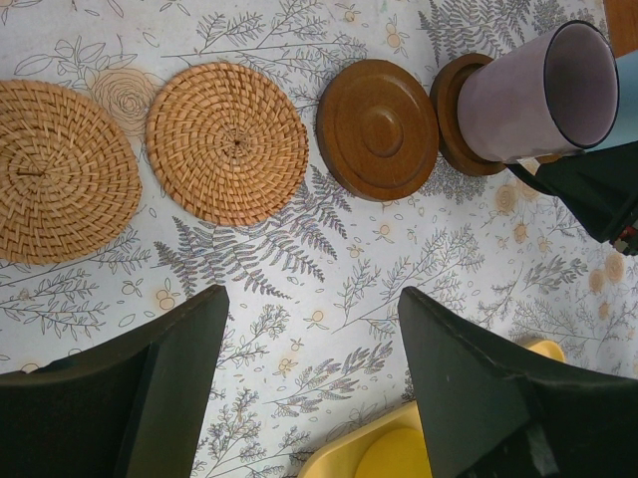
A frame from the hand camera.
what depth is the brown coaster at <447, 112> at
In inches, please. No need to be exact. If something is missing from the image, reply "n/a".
13
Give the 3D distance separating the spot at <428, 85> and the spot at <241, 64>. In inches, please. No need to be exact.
6
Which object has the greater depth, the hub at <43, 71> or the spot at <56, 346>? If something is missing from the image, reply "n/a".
n/a
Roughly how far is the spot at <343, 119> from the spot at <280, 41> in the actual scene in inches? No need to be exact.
3
